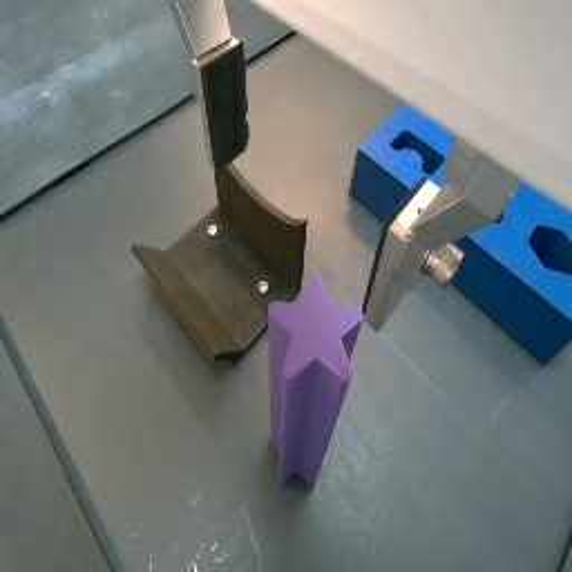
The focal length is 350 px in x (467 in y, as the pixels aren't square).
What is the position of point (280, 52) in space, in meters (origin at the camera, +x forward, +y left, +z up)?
(0.533, -0.001, 0.269)

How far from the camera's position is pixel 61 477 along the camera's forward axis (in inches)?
9.93

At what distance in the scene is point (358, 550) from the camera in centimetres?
24.7

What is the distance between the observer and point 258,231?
33.9 centimetres

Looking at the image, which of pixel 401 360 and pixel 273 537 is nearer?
pixel 273 537

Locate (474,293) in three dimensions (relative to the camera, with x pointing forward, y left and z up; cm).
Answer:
(33.1, -18.7, -0.6)

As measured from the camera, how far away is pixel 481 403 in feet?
0.967

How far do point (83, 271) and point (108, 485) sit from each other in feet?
0.546

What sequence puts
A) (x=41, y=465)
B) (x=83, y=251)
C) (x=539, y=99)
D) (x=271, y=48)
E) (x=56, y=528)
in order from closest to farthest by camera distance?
(x=539, y=99) → (x=56, y=528) → (x=41, y=465) → (x=83, y=251) → (x=271, y=48)

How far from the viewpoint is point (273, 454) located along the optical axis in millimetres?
275

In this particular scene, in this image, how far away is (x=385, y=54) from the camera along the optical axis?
7.6cm

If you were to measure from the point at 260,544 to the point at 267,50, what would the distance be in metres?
0.502

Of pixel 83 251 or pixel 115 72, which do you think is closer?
pixel 83 251

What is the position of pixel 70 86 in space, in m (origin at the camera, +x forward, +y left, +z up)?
(0.404, 0.245, 0.176)

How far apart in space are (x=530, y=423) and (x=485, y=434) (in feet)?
0.133

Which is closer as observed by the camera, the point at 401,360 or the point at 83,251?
the point at 401,360

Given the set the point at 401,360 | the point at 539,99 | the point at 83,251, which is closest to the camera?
the point at 539,99

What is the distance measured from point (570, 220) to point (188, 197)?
382 millimetres

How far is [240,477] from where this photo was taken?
0.267 metres

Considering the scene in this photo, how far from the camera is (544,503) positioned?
26.1 cm

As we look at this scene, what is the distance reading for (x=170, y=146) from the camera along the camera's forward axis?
435mm

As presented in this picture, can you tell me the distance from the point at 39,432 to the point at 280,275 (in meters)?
0.221
